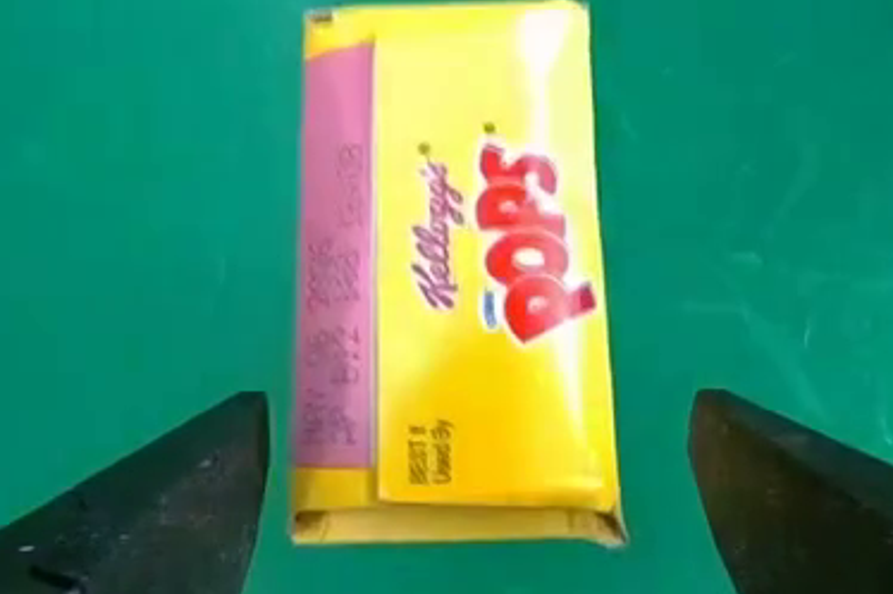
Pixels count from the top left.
how should u move the fingers to reach the yellow cereal box at (454, 413) (side, height, depth)
Left by 7 millimetres, up by 10 millimetres, back by 13 millimetres
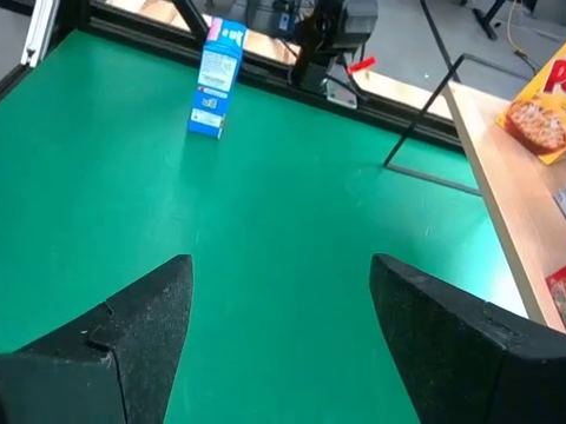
how should u move the fingers to reach the blue cereal box at (226, 35) (side, height, depth)
a) right by 41 millimetres, down by 87 millimetres, forward by 365 millimetres
b) left by 41 millimetres, down by 87 millimetres, forward by 365 millimetres
c) left by 41 millimetres, up by 87 millimetres, forward by 365 millimetres
d) right by 41 millimetres, up by 87 millimetres, forward by 365 millimetres
c
